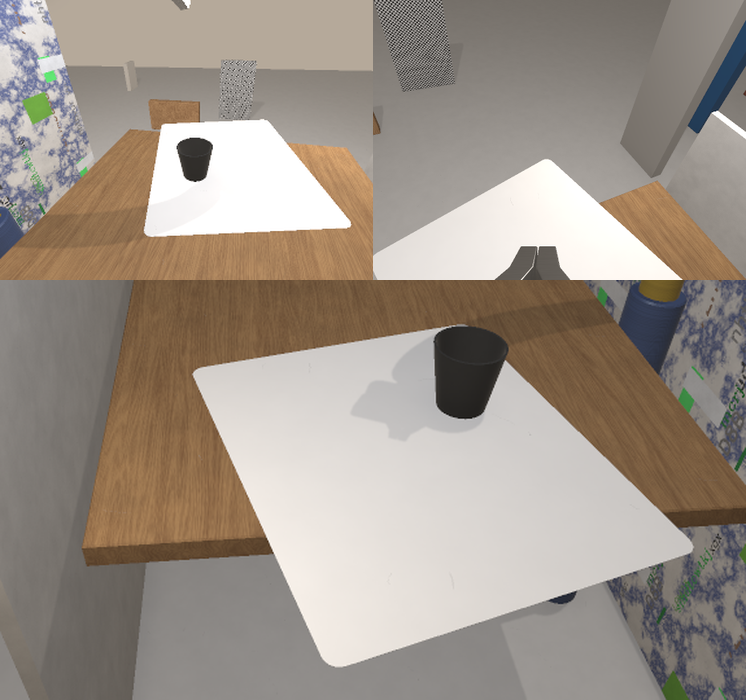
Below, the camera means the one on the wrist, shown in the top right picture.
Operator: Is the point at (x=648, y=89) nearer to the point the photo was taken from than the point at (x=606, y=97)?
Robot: yes
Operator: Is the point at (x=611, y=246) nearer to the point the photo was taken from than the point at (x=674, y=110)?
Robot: yes
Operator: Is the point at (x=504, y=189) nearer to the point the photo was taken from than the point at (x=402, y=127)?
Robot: yes
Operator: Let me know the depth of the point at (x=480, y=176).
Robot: about 1.53m
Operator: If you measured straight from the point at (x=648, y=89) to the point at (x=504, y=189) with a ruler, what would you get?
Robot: about 1.12m
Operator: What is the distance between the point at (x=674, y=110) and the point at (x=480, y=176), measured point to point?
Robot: about 1.03m
